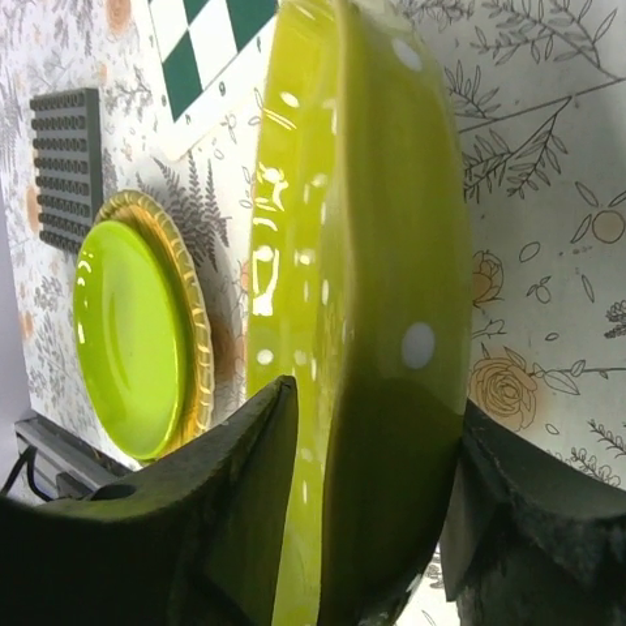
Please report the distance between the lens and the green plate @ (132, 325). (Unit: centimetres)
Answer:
37.1
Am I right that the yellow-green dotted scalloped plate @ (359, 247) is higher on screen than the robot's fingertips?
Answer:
yes
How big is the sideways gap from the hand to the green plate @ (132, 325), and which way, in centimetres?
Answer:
left: 15.2
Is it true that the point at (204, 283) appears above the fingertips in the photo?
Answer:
yes
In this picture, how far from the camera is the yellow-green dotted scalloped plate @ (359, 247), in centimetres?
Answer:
9.5
